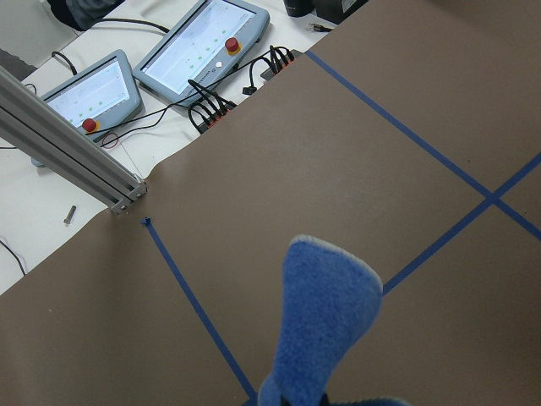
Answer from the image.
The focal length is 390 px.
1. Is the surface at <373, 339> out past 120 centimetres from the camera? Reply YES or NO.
NO.
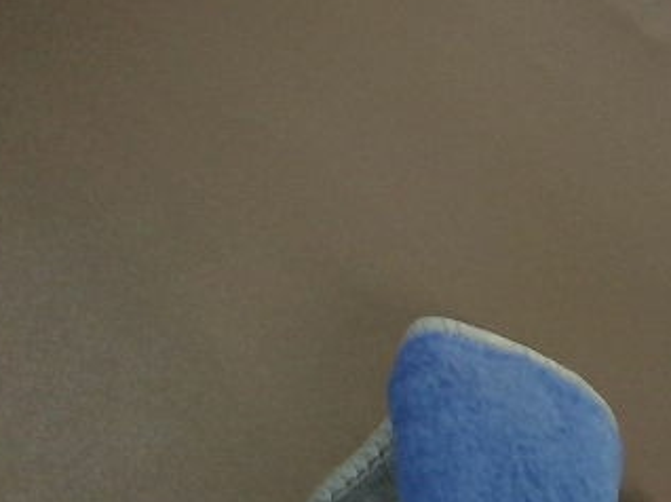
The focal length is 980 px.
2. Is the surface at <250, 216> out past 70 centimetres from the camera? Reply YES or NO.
NO.
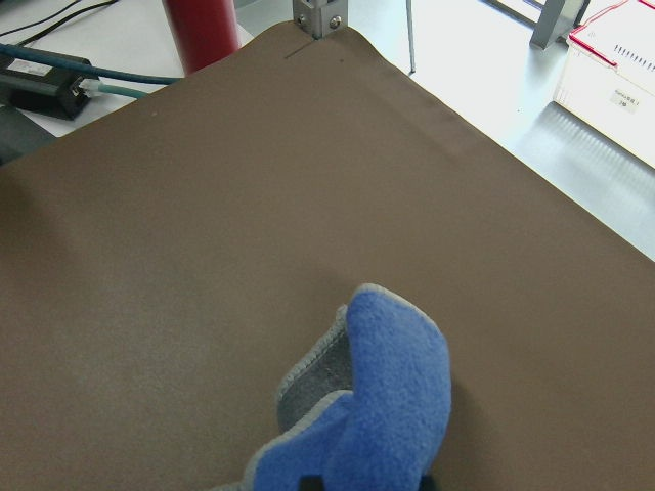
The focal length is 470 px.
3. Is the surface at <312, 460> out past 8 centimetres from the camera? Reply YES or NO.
YES.
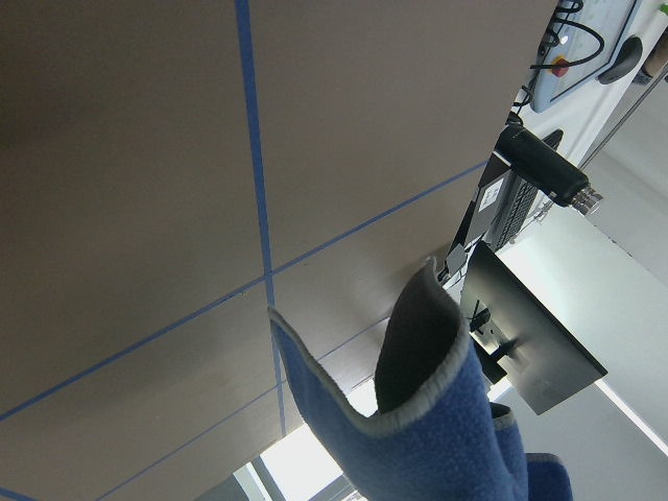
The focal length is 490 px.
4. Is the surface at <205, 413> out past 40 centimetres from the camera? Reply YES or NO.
YES.
